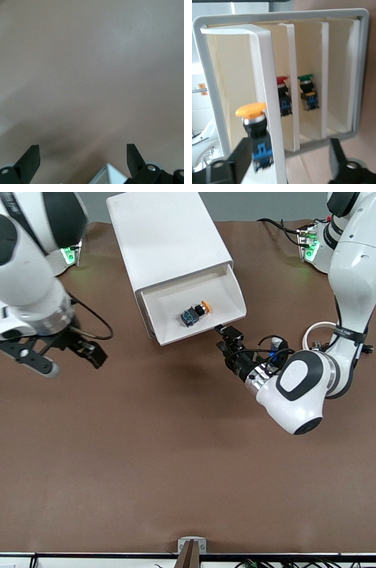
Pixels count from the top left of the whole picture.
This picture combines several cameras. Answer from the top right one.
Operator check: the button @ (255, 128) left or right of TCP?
left
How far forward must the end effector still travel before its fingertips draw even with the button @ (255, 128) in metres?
0.094 m
